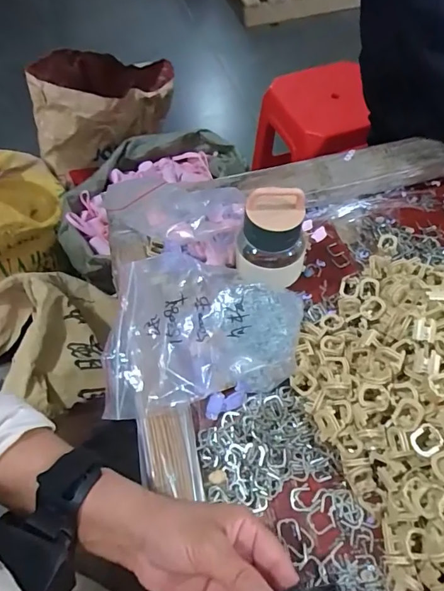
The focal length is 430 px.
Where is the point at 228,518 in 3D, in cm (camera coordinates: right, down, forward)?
(0.5, 15.2, 30.1)

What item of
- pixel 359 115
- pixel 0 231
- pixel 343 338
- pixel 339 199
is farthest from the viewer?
pixel 359 115

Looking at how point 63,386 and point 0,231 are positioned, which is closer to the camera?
point 63,386

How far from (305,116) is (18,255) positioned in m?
0.800

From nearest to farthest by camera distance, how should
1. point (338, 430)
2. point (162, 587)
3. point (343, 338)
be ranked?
1. point (162, 587)
2. point (338, 430)
3. point (343, 338)

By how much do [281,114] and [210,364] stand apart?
961 mm

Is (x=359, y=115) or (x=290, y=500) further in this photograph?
(x=359, y=115)

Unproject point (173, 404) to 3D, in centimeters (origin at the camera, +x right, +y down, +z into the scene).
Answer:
(-4.5, 10.1, 40.8)

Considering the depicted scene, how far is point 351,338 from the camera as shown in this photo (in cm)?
43.8

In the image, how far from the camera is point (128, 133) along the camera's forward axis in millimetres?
1095

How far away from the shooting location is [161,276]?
495 millimetres

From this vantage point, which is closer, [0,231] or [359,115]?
[0,231]

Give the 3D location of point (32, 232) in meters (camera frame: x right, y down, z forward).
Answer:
(-0.385, -0.129, 0.880)

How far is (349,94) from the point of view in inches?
41.29

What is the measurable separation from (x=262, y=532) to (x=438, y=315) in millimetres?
260

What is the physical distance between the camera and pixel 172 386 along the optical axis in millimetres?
411

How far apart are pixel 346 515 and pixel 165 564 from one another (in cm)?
16.7

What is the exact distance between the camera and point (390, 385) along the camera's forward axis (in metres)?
0.378

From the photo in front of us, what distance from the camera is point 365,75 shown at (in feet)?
2.080

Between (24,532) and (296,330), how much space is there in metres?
0.288

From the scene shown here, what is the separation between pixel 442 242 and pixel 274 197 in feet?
0.838

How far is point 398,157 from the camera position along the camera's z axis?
57.1 cm

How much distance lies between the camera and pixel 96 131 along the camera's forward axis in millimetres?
1029
